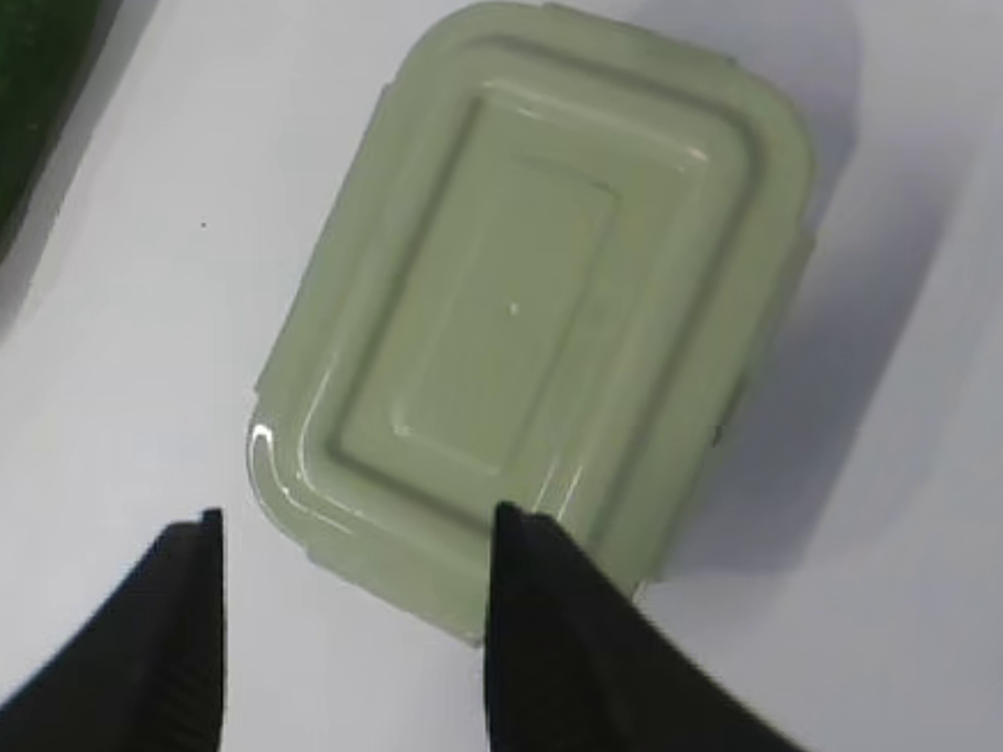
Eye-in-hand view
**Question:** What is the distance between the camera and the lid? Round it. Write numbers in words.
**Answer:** twenty-five centimetres

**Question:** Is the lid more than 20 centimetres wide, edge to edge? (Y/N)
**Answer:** N

